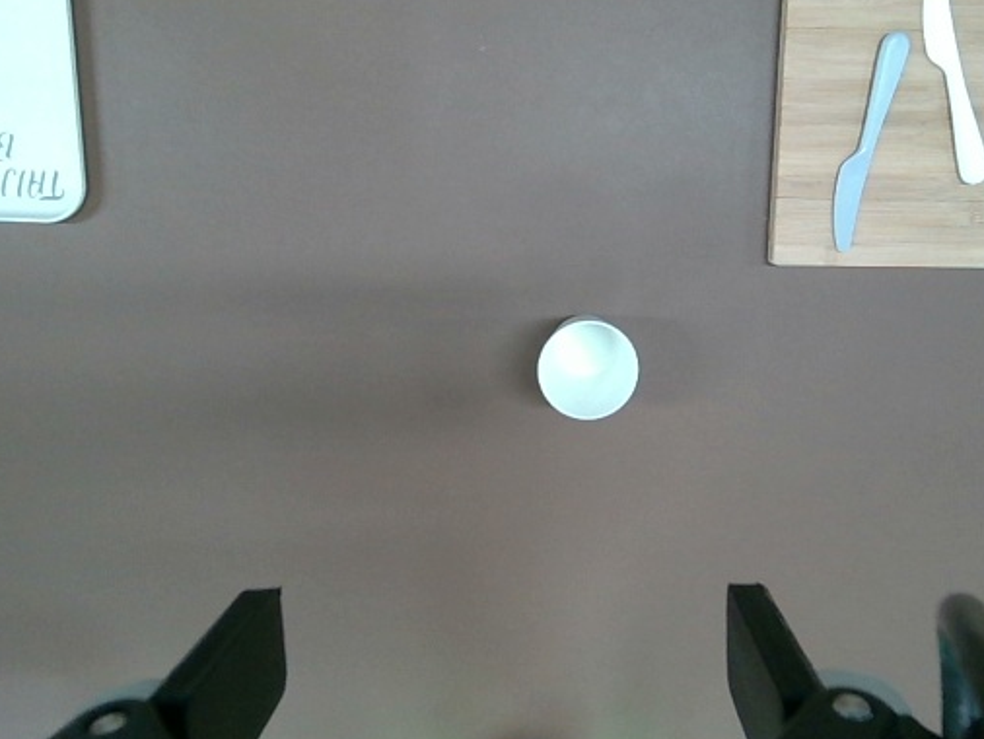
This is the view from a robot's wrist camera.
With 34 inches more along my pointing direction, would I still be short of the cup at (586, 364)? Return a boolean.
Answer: False
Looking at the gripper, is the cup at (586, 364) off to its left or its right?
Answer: Right
